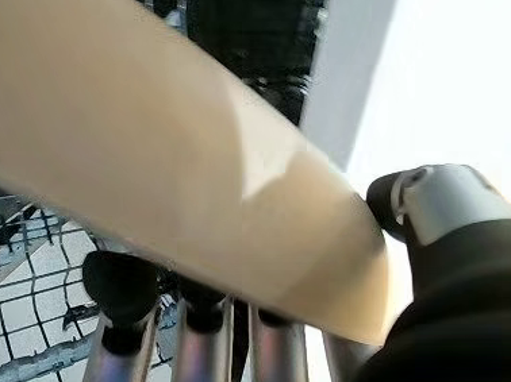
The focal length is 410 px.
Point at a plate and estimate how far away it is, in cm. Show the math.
Location: (107, 108)
Endpoints: (42, 204), (153, 15)
Span in the image = sqrt((153 - 42)^2 + (204 - 15)^2) = 219 px
Physical span: about 3.6 cm
Distance = focal length * physical span / span in the image = 410 * 3.6 / 219 = 6.7 cm
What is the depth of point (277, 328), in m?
0.111
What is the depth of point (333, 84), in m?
0.208
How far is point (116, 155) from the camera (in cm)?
6.5
